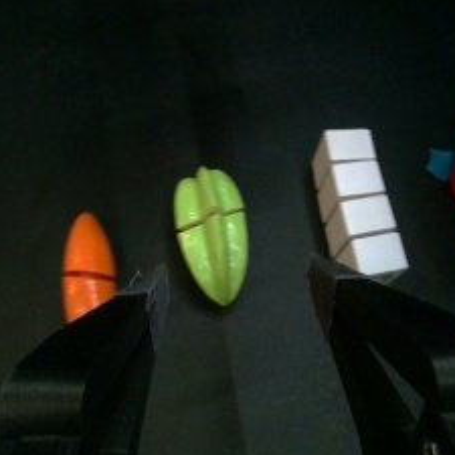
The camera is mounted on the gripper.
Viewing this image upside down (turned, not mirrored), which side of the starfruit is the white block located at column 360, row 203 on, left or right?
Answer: left
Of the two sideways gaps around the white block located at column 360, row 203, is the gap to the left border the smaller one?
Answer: no
